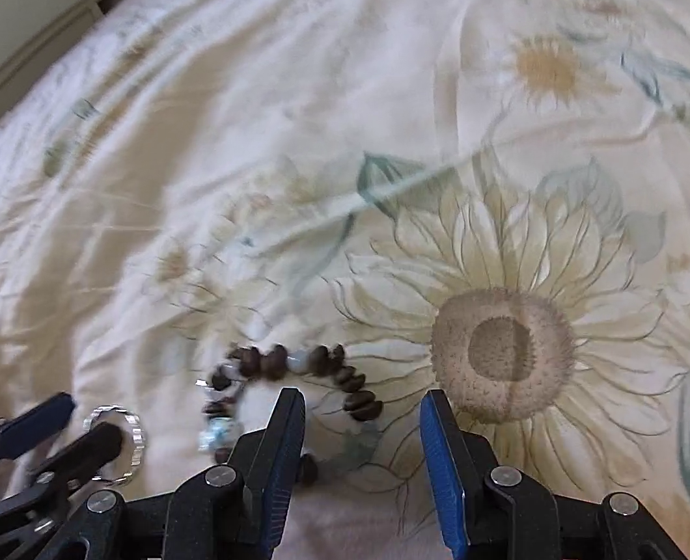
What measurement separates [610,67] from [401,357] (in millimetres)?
247

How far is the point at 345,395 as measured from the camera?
128 mm

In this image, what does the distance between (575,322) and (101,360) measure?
212mm

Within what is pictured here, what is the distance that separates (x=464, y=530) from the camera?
64 millimetres

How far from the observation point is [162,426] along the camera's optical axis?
0.494 ft

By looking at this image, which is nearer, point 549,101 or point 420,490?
point 420,490

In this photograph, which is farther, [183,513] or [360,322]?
[360,322]

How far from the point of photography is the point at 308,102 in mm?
239

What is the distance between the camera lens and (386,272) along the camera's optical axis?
0.153 m

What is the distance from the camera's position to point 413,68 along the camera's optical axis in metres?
0.235

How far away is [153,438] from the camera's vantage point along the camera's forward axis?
14.9cm

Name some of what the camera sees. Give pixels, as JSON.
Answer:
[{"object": "beaded bracelet", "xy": [303, 367]}]

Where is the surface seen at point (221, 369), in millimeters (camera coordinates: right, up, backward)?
(-47, -34, -145)

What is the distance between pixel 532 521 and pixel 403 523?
0.195 feet

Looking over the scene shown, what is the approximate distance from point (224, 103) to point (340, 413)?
23.5 cm

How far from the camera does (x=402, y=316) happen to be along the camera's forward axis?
0.142 meters

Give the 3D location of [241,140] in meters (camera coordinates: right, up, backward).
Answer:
(-0.064, 0.086, -0.233)

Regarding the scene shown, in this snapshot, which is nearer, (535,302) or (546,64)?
(535,302)
